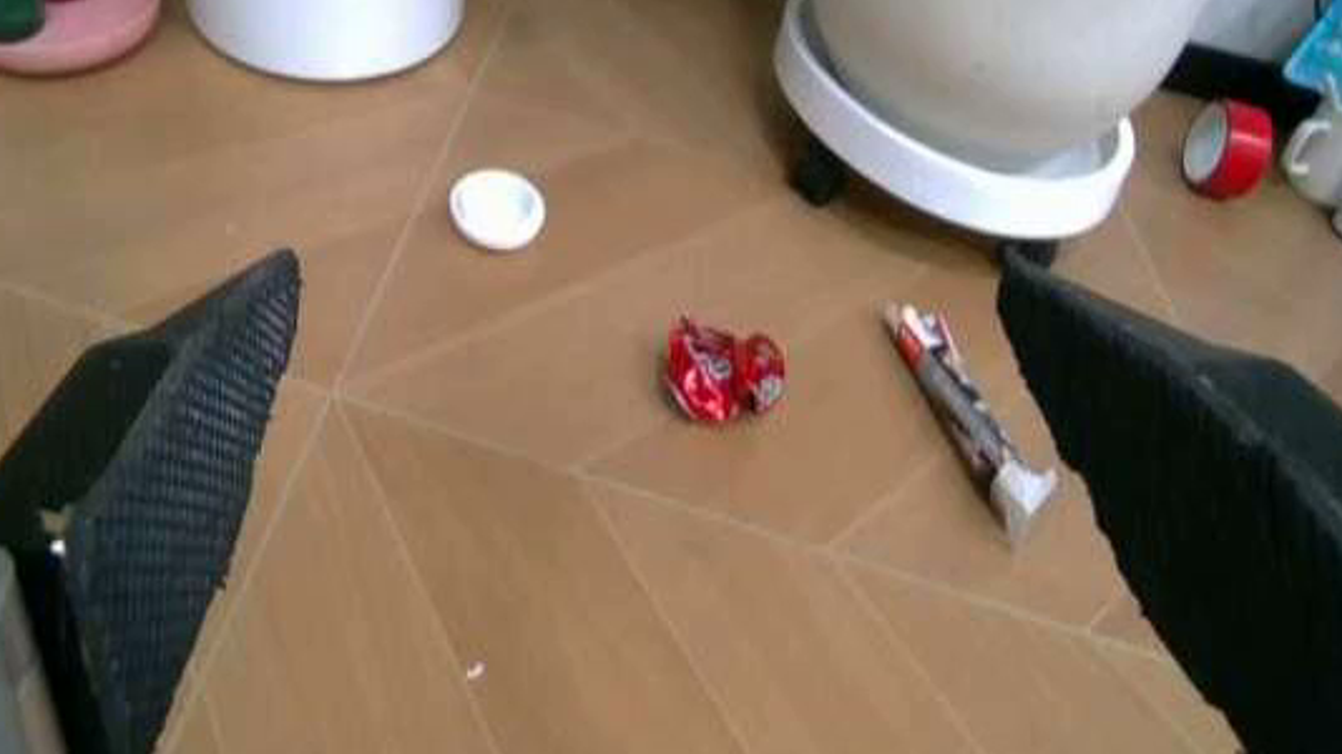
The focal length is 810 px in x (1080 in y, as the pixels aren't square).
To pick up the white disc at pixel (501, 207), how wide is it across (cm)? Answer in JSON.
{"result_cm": 9.7}
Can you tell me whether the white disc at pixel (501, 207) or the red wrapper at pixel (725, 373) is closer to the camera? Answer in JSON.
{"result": "red wrapper"}
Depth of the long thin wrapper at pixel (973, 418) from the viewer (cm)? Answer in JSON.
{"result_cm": 67.6}
